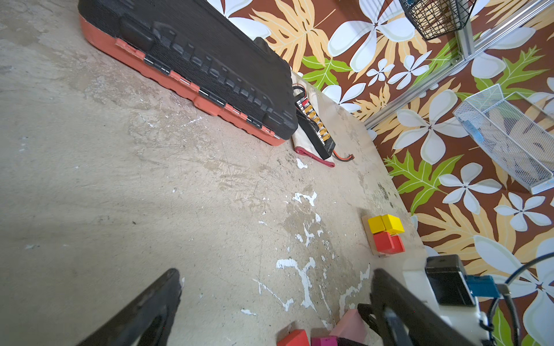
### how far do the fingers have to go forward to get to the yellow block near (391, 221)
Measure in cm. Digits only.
23.4

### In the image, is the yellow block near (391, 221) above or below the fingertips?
above

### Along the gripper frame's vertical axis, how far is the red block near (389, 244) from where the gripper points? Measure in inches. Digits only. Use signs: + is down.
+7.6

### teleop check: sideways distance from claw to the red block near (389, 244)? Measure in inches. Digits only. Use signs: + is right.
+8.6

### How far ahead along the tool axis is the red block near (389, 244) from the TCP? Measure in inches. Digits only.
8.1

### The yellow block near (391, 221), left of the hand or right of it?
right

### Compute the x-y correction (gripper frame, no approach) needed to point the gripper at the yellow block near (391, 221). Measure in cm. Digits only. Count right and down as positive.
[+22.9, +16.6]

